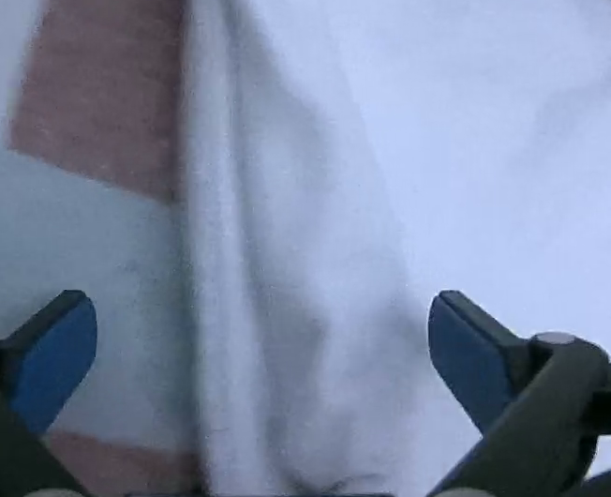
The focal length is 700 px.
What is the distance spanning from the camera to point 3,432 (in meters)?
0.08

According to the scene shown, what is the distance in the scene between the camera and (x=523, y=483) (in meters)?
0.07

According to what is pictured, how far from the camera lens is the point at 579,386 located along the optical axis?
9.4 centimetres

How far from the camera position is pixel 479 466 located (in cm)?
7.5

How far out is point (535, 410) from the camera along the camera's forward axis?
0.09 m
